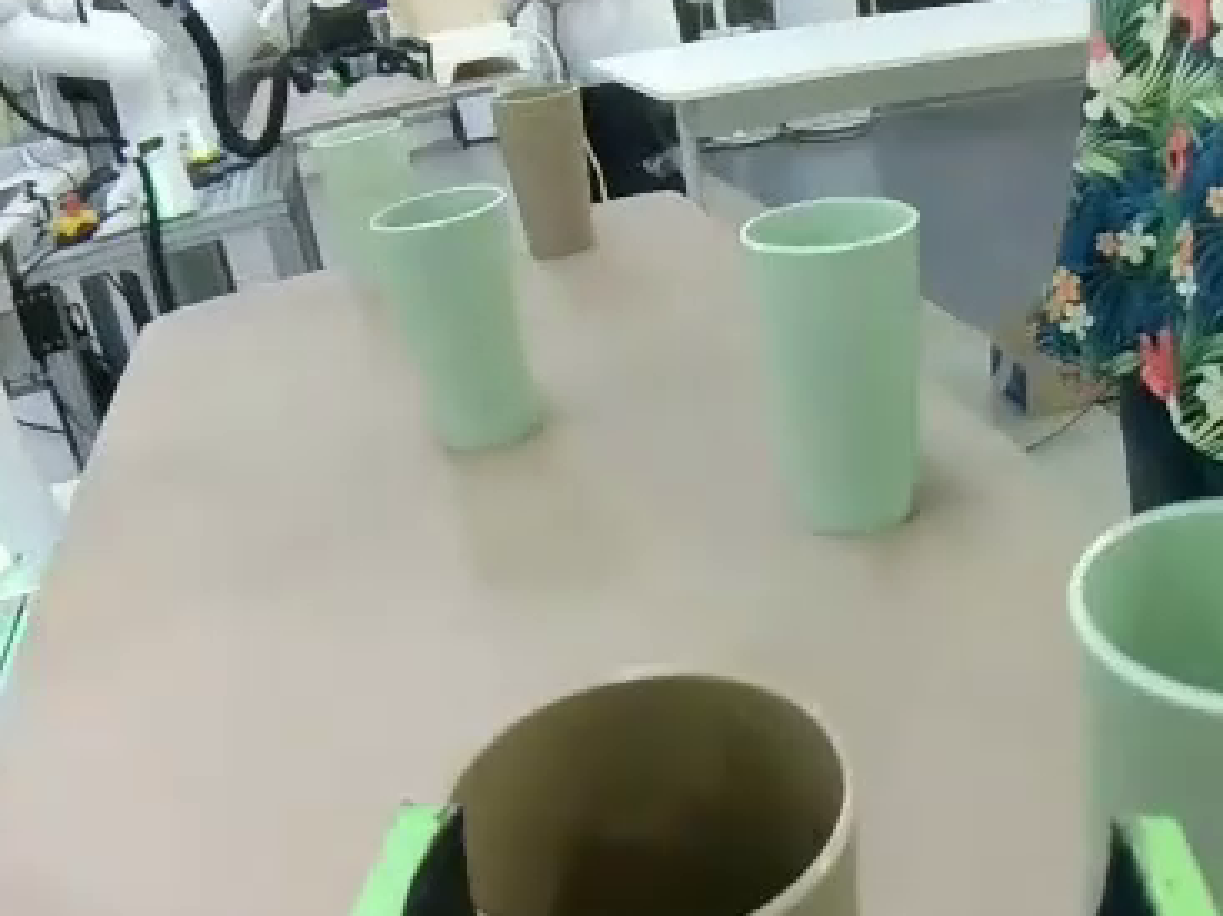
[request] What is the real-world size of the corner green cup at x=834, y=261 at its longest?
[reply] approximately 17.3 cm
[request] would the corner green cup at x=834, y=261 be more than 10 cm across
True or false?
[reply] false
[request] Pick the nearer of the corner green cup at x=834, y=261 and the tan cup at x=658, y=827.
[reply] the tan cup
